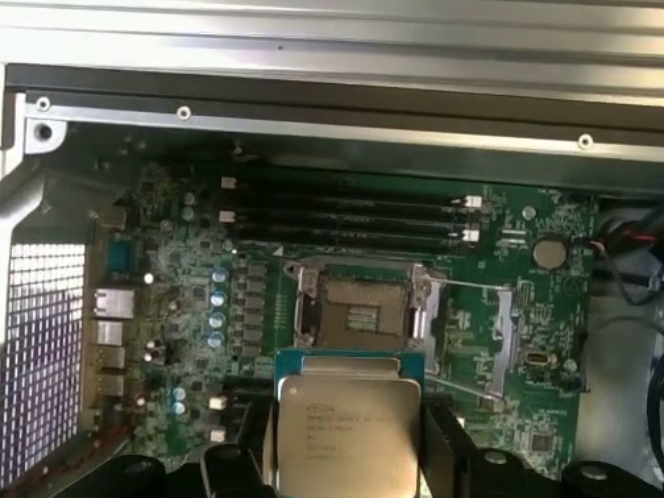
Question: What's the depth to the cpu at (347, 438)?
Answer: 14.0 centimetres

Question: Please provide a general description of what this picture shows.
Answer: A gripper holds a processor above a green motherboard mounted inside an open metal computer case.

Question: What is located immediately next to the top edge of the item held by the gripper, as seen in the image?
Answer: An open CPU socket on the circuit board is next to the top edge of the held item.

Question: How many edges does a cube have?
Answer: Twelve edges

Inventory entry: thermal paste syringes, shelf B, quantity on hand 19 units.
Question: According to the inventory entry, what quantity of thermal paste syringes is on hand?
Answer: 19 units

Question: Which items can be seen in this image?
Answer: The items in view are a processor, black gripper fingers, a green motherboard with a CPU socket and memory slots, a round coin-cell battery, cables and a metal case.

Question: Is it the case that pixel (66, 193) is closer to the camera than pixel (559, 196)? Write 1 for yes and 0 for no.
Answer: 1

